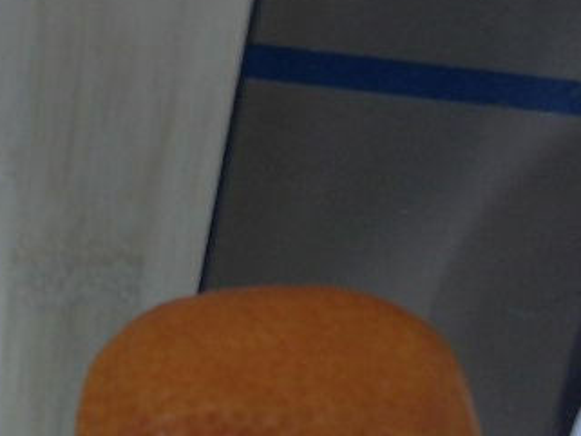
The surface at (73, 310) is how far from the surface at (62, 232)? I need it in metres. About 0.024 metres, straight-line.
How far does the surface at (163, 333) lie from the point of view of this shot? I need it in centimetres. I'd estimate 14.7 centimetres.
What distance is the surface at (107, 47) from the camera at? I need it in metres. Depth: 0.211 metres.
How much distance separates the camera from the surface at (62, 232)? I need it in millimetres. The depth is 223 millimetres.
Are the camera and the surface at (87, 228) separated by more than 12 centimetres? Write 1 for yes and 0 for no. 1
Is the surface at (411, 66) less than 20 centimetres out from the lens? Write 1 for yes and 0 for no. 0
